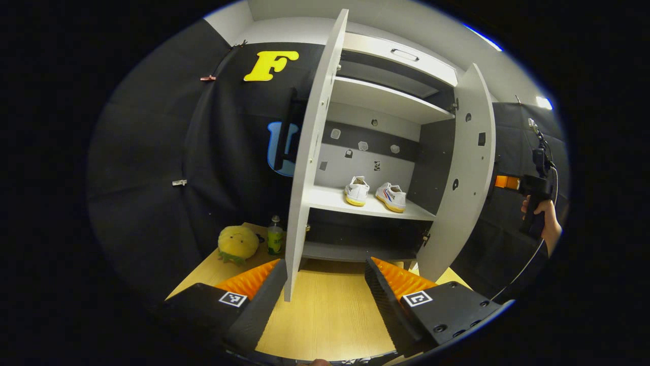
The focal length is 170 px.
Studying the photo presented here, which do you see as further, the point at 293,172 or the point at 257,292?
the point at 293,172

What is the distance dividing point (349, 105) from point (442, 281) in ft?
3.420

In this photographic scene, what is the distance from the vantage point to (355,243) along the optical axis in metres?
0.612

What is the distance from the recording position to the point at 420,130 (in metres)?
0.697

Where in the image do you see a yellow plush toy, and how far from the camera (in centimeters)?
(237, 244), 51.3 centimeters

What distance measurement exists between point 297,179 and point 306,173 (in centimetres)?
1.5

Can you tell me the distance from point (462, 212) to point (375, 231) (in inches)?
17.54

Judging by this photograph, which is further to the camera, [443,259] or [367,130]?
[367,130]

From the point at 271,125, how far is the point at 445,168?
0.810 metres

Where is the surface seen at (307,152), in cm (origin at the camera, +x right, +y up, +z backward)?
(-2.1, 4.7, -19.4)

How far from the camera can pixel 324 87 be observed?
0.606ft

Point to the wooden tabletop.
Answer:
(325, 315)

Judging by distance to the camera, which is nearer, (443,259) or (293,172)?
(443,259)

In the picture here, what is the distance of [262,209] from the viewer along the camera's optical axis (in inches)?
32.32

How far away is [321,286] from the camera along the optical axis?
0.480 metres

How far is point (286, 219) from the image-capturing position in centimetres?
84.0

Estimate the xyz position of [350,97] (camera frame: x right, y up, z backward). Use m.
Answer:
(0.107, 0.425, -0.584)

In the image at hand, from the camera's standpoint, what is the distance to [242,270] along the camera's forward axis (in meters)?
0.474

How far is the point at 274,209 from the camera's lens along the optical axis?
825 mm

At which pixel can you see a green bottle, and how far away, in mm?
(274, 236), 609 mm
